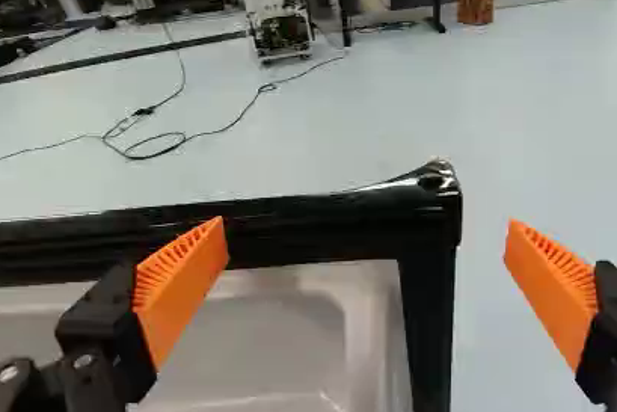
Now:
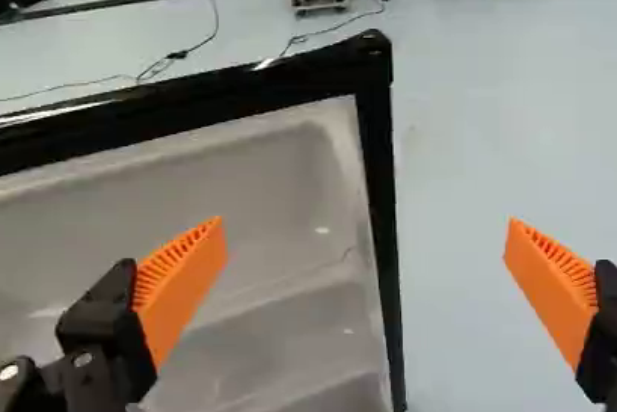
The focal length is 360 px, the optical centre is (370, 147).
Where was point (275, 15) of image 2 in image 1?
[241, 66]
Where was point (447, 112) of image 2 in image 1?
[417, 144]
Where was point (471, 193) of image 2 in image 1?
hidden
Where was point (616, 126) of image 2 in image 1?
[571, 143]
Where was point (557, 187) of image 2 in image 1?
[527, 203]
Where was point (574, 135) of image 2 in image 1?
[535, 154]
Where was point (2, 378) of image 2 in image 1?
on the gripper
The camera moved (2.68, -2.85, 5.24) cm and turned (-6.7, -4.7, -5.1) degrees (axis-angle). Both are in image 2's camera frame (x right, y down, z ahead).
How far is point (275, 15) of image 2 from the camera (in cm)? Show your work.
In image 1: (241, 66)
Lens distortion: small
Corrected for the turn = (241, 66) rotated by (6.7, 4.7, 5.1) degrees = (279, 13)
Shift in x = 279 - 275 = 4 px, too small to triangulate
Estimated depth ~ 296.3 cm
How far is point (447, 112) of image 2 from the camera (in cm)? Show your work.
In image 1: (417, 144)
Lens distortion: small
Corrected for the turn = (417, 144) rotated by (6.7, 4.7, 5.1) degrees = (450, 107)
Shift in y = 107 - 112 = -5 px, too small to triangulate
Estimated depth ~ 165.2 cm
